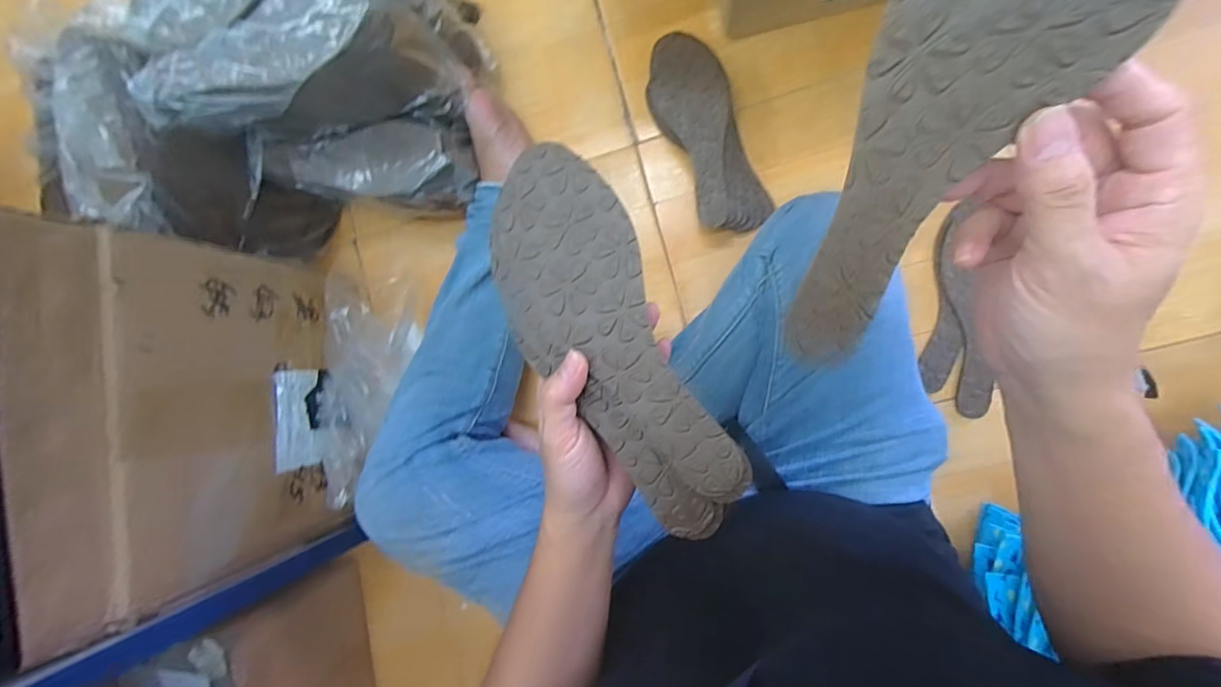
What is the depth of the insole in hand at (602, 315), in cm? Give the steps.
Edge pixels: (517, 157), (704, 539)
Physical size ≈ 24.9 cm
Size in pixels = √((704 − 517)² + (539 − 157)²) = 425 px
Focal length ≈ 520 px
Distance = focal length × physical size / size in pixels = 520 × 24.9 / 425 = 30.5 cm
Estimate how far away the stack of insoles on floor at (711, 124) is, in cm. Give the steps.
Edge pixels: (669, 32), (741, 233)
Physical size ≈ 25.4 cm
Size in pixels = √((741 − 669)² + (233 − 32)²) = 214 px
Distance = focal length × physical size / size in pixels = 520 × 25.4 / 214 = 61.7 cm
